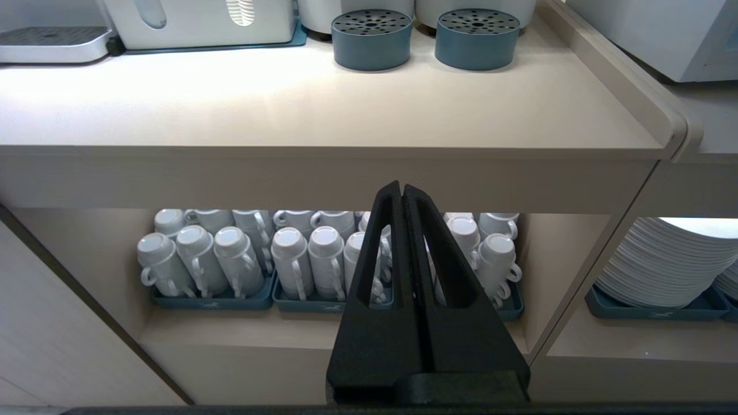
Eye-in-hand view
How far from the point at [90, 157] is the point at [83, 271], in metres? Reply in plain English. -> The distance from the point at [83, 271] to the point at [90, 157] is 0.321m.
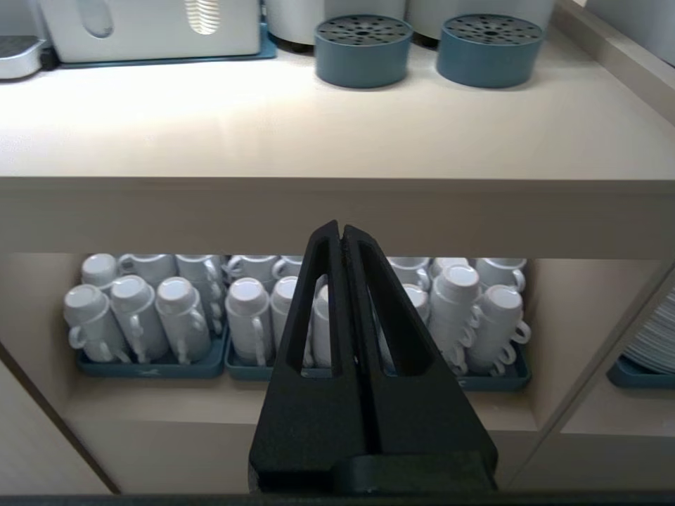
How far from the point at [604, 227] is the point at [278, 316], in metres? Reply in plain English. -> The distance from the point at [278, 316] to the point at [604, 227] is 0.484m.
